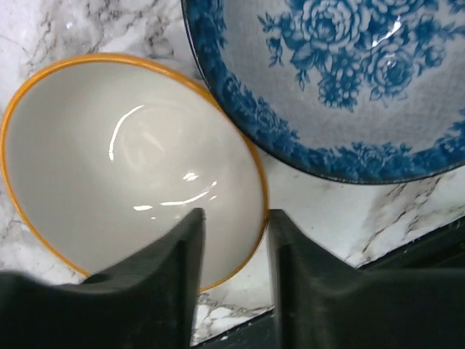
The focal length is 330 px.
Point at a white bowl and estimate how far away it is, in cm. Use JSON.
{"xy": [117, 145], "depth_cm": 16.5}
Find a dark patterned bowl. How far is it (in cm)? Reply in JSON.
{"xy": [366, 76], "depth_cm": 13.9}
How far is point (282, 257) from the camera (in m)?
0.099
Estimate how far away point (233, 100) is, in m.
0.110
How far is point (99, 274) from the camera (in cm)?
7.9
